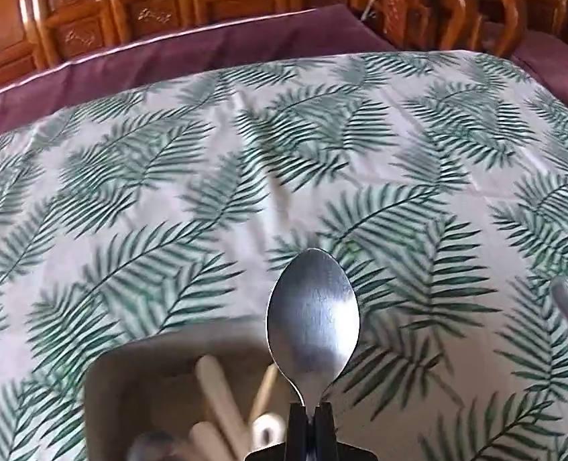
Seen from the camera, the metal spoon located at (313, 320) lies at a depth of 13.1 cm.
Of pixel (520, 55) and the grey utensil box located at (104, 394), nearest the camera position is the grey utensil box located at (104, 394).
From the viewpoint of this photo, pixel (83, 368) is 26.0 cm away.
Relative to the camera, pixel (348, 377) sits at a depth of 25.1 cm.
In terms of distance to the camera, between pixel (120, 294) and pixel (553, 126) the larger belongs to pixel (553, 126).
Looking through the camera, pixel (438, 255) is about 31.9 cm away.
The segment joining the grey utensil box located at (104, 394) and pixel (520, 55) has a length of 113.0 cm.
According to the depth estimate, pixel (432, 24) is 75.2 cm from the camera.
